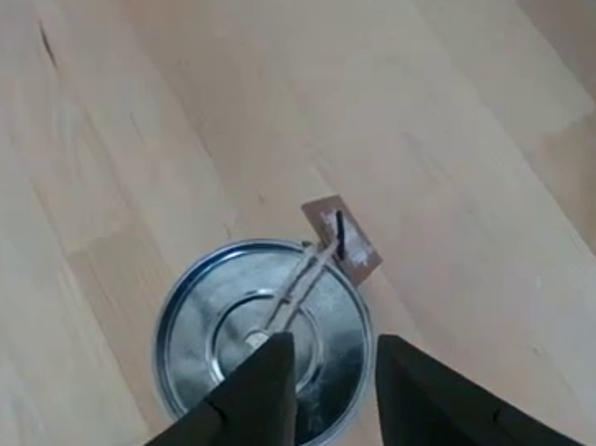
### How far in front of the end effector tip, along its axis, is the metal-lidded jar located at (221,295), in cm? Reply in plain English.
Projected onto the approach axis, the distance from the fingertips to the metal-lidded jar located at (221,295) comes to 7.6 cm.

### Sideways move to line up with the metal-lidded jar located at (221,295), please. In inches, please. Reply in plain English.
In the left-right direction, the metal-lidded jar located at (221,295) is displaced from the claw by 1.4 in to the left.

